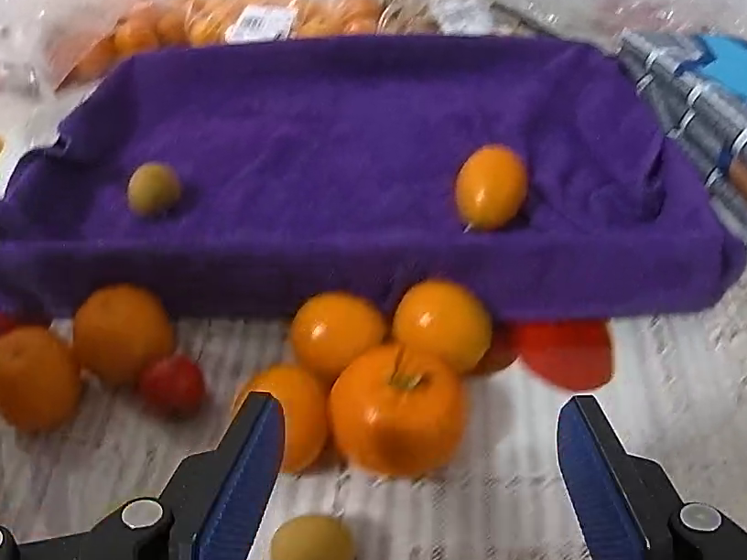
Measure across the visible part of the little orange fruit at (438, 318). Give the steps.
Real size ≈ 3.5 cm
Edges: (401, 300), (490, 344)
Size in pixels = sqrt((490 - 401)^2 + (344 - 300)^2) = 99 px
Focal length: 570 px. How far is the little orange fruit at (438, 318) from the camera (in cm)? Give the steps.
Depth = focal length * real size / size in pixels = 570 * 3.5 / 99 = 20.2 cm
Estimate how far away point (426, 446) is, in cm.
15.8
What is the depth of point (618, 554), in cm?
7.5
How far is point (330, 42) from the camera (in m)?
0.35
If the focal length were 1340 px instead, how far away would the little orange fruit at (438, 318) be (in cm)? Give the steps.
Depth = focal length * real size / size in pixels = 1340 * 3.5 / 99 = 47.4 cm
